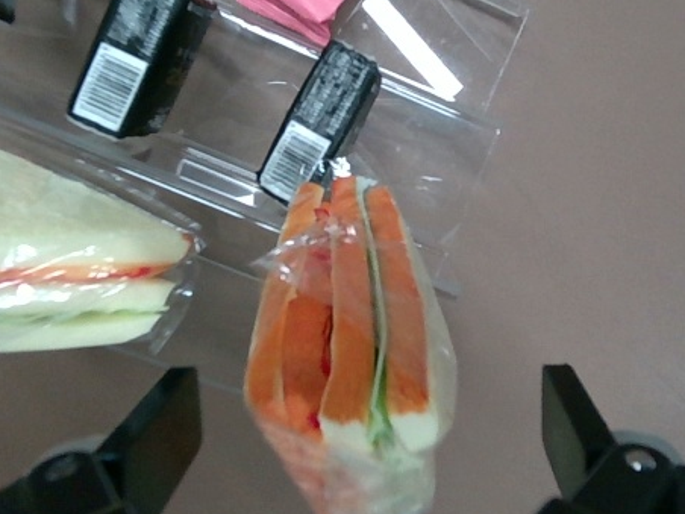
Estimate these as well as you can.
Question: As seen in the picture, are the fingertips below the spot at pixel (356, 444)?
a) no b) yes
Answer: a)

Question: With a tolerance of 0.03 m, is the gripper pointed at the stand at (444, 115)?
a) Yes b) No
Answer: b)

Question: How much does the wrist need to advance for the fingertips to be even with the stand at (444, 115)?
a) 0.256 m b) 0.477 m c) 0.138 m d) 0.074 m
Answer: a)

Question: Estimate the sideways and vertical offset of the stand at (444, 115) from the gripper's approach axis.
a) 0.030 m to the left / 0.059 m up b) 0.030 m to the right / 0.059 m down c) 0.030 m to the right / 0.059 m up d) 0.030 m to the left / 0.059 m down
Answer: c)

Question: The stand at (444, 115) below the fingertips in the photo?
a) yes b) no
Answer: b)

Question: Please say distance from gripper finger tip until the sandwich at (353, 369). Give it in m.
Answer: 0.007 m

